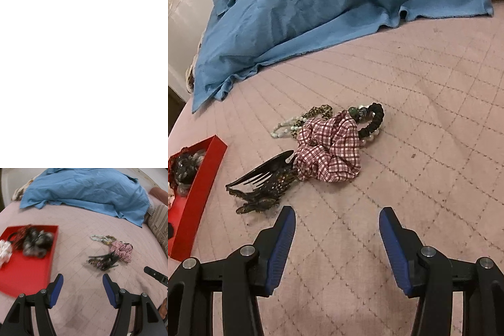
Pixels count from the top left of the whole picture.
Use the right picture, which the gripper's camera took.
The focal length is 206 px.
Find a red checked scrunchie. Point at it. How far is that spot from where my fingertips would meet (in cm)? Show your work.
Where the fingertips would meet: pixel (338, 213), depth ≈ 12.9 cm
Red checked scrunchie: pixel (330, 151), depth ≈ 20.4 cm
Ahead = object depth − fingertip depth = 20.4 − 12.9 = 7.5 cm
Right of the fingertips ≈ -0.7 cm
Down from the fingertips ≈ -4.2 cm
Total distance = √(ahead² + right² + down²) = √(7.5² + (-0.7)² + (-4.2)²) = 8.6 cm
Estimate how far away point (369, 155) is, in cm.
21.3
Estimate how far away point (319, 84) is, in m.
0.335
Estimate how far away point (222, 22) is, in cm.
57.1
